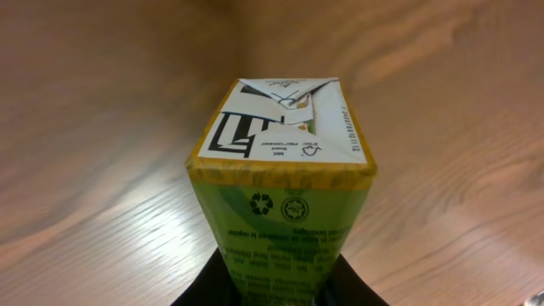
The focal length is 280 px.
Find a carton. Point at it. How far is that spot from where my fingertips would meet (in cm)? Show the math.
Where the fingertips would meet: pixel (268, 253), depth ~ 9.5 cm
Carton: pixel (280, 164), depth ~ 5.2 cm
Ahead = object depth - fingertip depth = 5.2 - 9.5 = -4.3 cm
Right of the fingertips ~ 0.2 cm
Down from the fingertips ~ -3.2 cm
Total distance = sqrt(ahead**2 + right**2 + down**2) = sqrt((-4.3)**2 + 0.2**2 + (-3.2)**2) = 5.4 cm
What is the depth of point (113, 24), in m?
0.165
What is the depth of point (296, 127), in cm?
6.4
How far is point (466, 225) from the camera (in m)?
0.324
